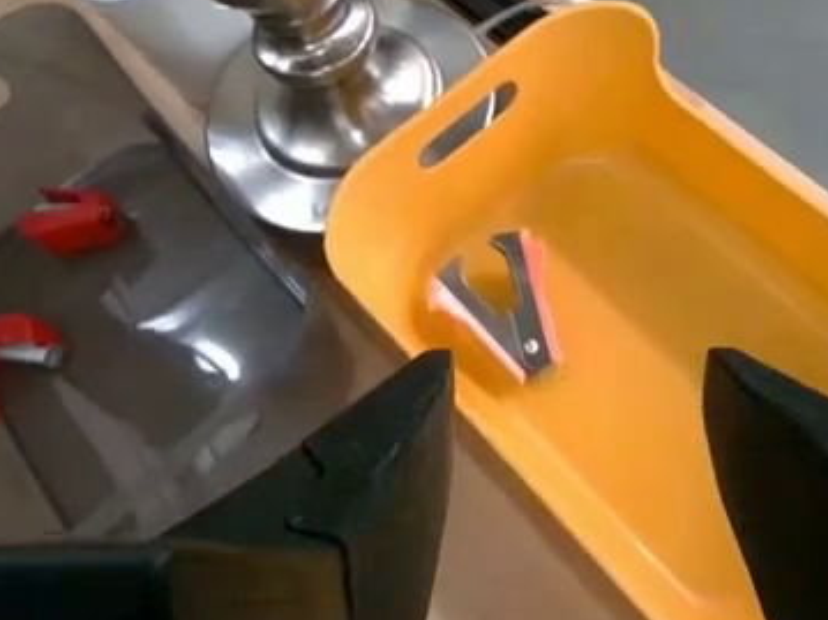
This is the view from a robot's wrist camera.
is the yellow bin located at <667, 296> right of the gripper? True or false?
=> True.
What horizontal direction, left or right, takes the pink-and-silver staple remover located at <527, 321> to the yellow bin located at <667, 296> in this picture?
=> Right.
